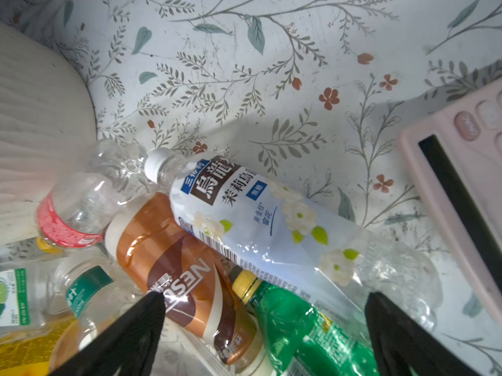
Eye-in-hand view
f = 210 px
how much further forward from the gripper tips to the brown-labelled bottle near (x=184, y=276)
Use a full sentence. For the fingertips to be even with the brown-labelled bottle near (x=184, y=276), the arm must advance 4.6 centimeters.
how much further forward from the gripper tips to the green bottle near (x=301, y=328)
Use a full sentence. For the fingertips to be even with the green bottle near (x=301, y=328), the arm must advance 3.5 centimeters.
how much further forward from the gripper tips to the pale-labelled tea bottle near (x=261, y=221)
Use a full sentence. For the fingertips to be even with the pale-labelled tea bottle near (x=261, y=221), the arm must advance 4.5 centimeters.
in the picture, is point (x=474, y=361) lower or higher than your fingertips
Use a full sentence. In the picture, point (x=474, y=361) appears lower than the fingertips.
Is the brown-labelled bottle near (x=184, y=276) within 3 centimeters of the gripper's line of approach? no
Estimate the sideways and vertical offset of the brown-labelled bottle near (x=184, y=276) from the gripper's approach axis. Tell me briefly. Move the gripper 5.7 centimeters left and 3.6 centimeters down.
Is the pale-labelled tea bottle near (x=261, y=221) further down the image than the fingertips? No.
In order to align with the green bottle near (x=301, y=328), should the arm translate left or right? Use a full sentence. Compared with the jaws, the green bottle near (x=301, y=328) is off to the right.
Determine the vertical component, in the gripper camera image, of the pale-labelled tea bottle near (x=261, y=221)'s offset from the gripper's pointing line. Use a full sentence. Seen from the wrist camera, the pale-labelled tea bottle near (x=261, y=221) sits off the gripper axis vertically, at 0.9 centimeters up.
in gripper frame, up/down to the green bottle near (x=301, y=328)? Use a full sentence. From the hand camera's perspective, the green bottle near (x=301, y=328) is offset from the gripper centerline by 7.7 centimeters down.
